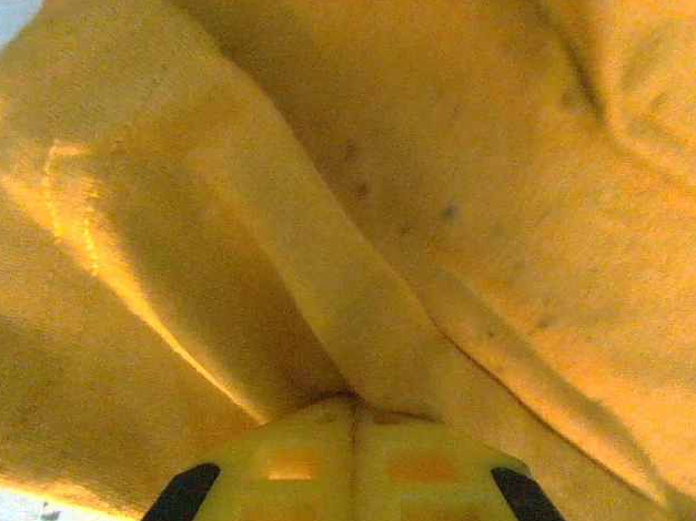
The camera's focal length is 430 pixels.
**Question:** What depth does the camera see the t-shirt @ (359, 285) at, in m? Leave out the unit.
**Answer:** 0.083

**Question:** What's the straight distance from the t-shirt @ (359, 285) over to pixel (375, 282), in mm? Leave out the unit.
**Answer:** 3

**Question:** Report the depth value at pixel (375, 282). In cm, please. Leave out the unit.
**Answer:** 8.4

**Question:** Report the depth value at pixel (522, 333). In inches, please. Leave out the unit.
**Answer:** 3.6

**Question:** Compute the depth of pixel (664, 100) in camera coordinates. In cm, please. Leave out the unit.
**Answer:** 7.8

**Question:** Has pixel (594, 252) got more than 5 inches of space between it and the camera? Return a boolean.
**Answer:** False

